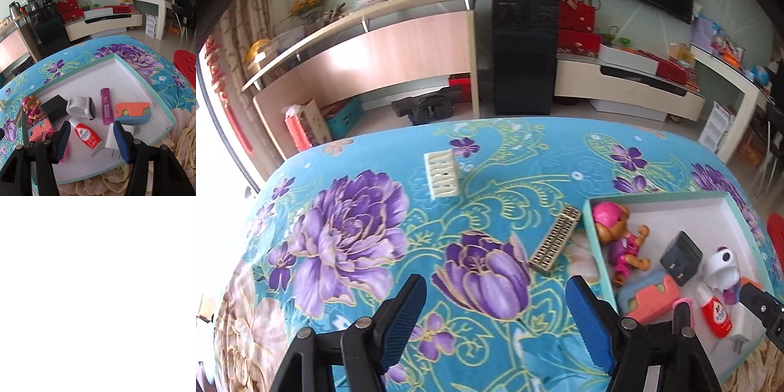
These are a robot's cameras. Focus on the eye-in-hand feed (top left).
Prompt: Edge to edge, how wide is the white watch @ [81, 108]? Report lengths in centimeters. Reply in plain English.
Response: A gripper closing on the white watch @ [81, 108] needs an opening of about 5.0 cm.

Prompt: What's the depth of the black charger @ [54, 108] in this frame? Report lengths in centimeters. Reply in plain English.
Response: Along the camera's viewing axis, the black charger @ [54, 108] is 18.0 cm out.

